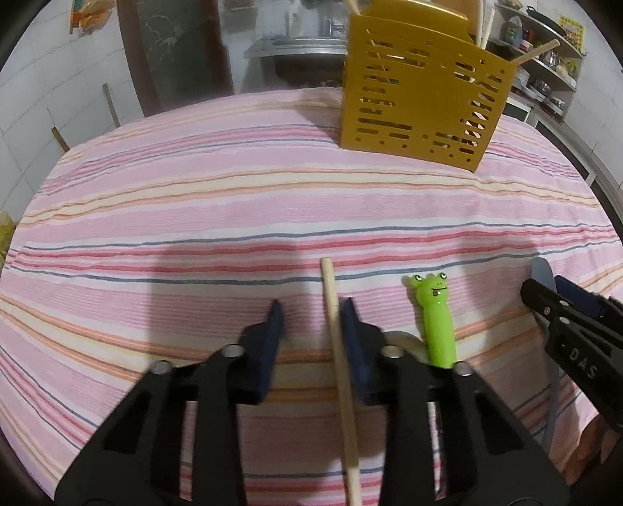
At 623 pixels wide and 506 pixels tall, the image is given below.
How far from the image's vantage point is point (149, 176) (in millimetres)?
188

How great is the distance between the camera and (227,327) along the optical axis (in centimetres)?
11.7

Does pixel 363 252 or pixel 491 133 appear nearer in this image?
pixel 363 252

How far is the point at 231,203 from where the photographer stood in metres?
0.165

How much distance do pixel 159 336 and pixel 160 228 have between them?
8.2 cm

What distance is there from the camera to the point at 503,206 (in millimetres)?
167

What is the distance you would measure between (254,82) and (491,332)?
1.538 meters

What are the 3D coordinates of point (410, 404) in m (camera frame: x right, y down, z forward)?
(0.028, 0.044, 0.052)

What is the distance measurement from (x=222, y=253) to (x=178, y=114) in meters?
0.275

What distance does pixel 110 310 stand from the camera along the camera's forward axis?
0.115 m

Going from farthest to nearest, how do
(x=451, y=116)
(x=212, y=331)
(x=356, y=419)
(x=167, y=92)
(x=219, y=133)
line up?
(x=167, y=92) > (x=219, y=133) > (x=451, y=116) > (x=212, y=331) > (x=356, y=419)

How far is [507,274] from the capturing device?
0.129m

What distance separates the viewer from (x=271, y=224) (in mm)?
154

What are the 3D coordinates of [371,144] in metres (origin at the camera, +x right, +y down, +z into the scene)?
(0.056, -0.096, 0.206)

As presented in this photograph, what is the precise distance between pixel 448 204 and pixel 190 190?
206 millimetres

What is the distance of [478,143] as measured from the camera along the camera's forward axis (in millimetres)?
178

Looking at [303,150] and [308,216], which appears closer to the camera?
[308,216]

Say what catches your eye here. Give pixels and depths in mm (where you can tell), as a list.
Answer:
- wooden chopstick [338, 350]: 110 mm
- green frog-handled utensil [435, 318]: 108 mm
- yellow slotted utensil holder [416, 104]: 163 mm
- dark door [175, 51]
- sink counter [295, 42]
- pink striped tablecloth [233, 202]: 166 mm
